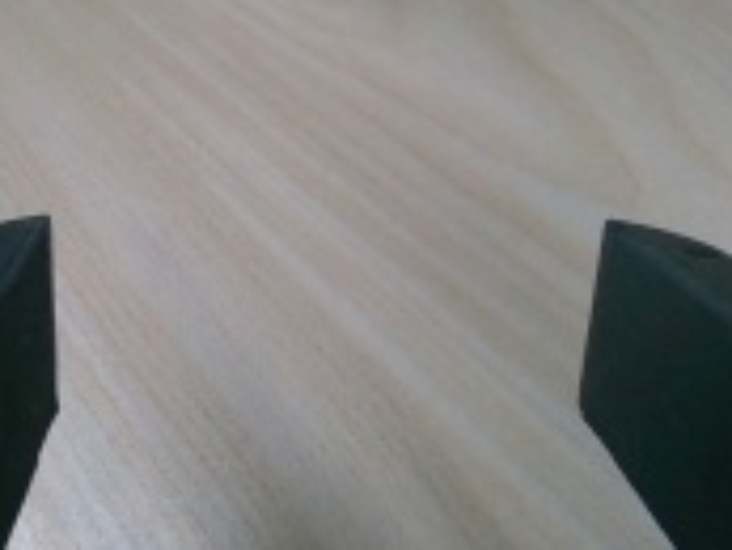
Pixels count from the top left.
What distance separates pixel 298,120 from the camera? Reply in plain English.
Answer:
From the viewpoint of this photo, pixel 298,120 is 17.2 centimetres away.
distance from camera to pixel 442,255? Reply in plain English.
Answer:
The photo places pixel 442,255 at a depth of 15.4 centimetres.
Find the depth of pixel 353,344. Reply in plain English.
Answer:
The depth at pixel 353,344 is 14.8 centimetres.
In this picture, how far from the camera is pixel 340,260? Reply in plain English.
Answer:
The depth at pixel 340,260 is 15.6 centimetres.
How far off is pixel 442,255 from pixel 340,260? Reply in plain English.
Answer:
A straight line from pixel 340,260 to pixel 442,255 would be 1.7 centimetres long.
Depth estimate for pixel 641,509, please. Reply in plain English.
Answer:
Looking through the camera, pixel 641,509 is about 13.2 centimetres away.
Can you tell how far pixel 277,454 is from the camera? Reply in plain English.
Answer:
The z-distance from the camera to pixel 277,454 is 14.0 centimetres.
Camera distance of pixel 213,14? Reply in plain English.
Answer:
Pixel 213,14 sits 18.8 centimetres from the camera.
